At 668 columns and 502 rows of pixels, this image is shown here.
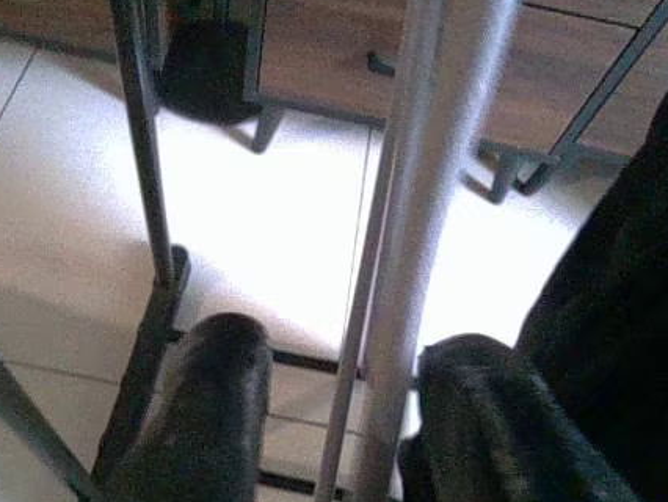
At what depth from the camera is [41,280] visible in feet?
2.605

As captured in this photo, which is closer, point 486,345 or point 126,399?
point 486,345

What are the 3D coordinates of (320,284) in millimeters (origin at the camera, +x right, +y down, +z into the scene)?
(-21, 48, 873)

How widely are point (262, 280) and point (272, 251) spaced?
0.048 metres

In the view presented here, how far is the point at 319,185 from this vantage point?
96.4 cm

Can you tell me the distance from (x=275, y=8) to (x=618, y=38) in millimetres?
361

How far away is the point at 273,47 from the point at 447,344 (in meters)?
0.707

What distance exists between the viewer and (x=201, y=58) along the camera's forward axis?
3.022ft

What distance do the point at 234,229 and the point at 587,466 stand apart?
848 mm

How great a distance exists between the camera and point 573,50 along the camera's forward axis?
70.2 centimetres

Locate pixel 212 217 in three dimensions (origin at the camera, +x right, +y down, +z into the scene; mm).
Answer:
(-176, -47, 900)

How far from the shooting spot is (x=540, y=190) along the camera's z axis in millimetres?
1034

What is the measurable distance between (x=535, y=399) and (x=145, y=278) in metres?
0.798

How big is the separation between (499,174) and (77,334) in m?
0.622

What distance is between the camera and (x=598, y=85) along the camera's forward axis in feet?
2.430

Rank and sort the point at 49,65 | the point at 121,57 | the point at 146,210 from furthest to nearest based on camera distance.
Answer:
the point at 49,65 → the point at 146,210 → the point at 121,57

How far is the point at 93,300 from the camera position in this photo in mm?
793

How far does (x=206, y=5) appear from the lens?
36.82 inches

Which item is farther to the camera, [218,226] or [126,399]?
[218,226]

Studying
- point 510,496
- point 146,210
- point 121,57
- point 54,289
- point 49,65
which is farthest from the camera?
point 49,65

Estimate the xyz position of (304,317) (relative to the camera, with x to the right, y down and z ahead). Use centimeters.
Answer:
(-4.1, 9.1, 84.3)

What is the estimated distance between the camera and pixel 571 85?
0.738m
